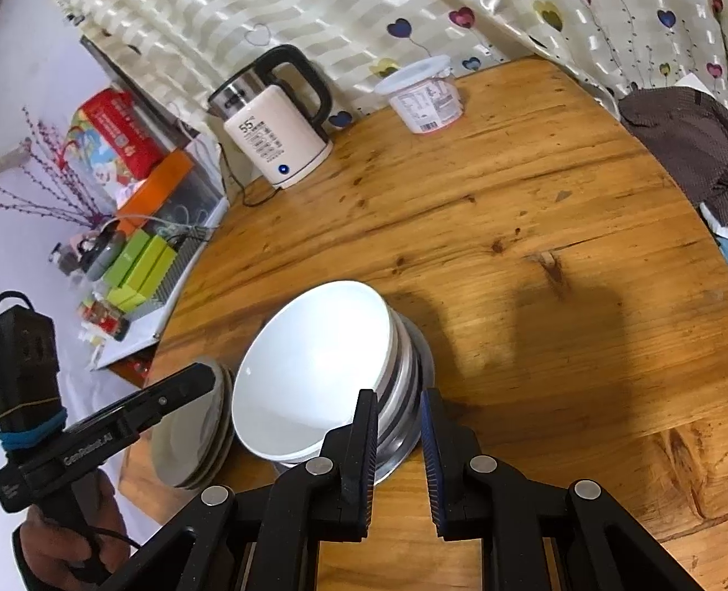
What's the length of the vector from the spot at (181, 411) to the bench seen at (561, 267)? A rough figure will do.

Approx. 0.43 m.

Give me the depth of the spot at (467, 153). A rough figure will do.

Approx. 0.36 m.

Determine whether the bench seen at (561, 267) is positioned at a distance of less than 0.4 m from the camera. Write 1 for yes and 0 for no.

1

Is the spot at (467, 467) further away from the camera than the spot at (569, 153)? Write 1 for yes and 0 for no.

0

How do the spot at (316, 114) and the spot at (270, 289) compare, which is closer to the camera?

The spot at (270, 289).

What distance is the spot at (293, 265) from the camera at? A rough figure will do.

Approx. 0.41 m.

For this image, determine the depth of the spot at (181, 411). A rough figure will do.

Approx. 0.36 m.

